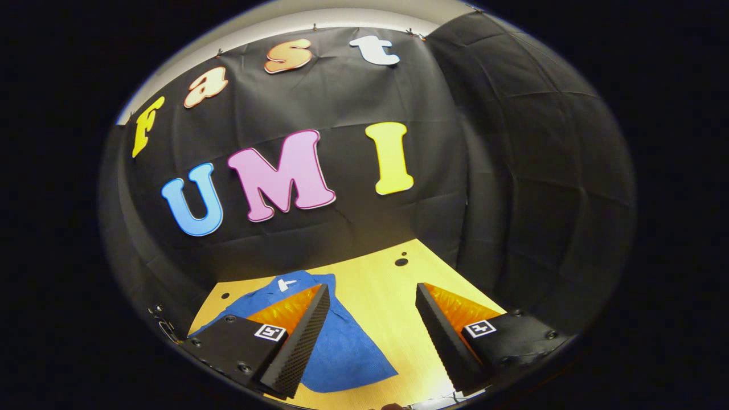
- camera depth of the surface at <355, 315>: 46.6 cm
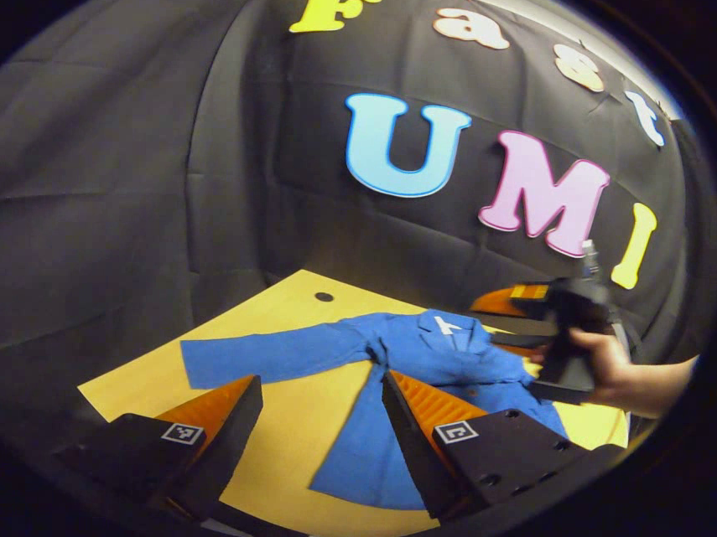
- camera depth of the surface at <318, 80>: 60.8 cm
